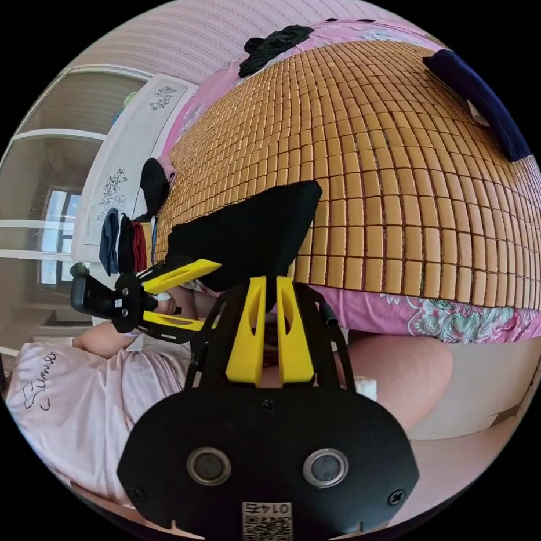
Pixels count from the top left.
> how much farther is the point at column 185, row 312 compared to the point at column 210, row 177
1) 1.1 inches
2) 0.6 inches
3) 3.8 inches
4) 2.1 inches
3
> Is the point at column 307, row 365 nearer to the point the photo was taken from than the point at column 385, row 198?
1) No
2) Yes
2
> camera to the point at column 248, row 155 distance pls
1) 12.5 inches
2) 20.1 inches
1
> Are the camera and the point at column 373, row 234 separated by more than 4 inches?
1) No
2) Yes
2
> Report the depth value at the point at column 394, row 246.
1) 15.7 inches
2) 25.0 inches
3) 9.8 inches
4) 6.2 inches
4
